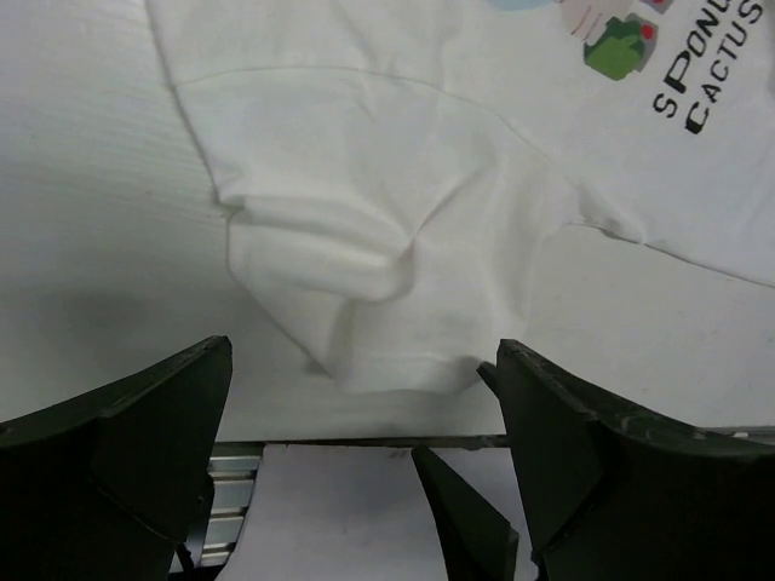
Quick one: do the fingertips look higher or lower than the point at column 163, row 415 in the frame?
Higher.
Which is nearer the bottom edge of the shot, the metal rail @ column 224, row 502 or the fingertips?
The metal rail @ column 224, row 502.
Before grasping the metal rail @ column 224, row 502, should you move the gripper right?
Nope.
